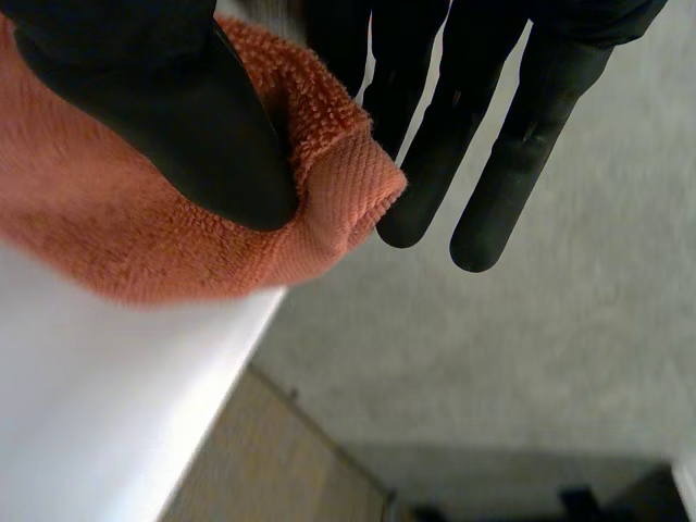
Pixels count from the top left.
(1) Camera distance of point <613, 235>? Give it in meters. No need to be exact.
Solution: 0.68m.
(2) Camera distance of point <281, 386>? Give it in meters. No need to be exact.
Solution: 1.15m.
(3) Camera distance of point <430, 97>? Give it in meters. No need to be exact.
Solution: 0.63m.
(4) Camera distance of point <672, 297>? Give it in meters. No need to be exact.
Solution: 0.71m.
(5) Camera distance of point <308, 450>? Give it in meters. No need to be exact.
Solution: 1.14m.
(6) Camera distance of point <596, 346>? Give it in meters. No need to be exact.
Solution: 0.81m.
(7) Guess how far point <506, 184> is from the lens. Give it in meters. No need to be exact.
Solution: 0.13m.
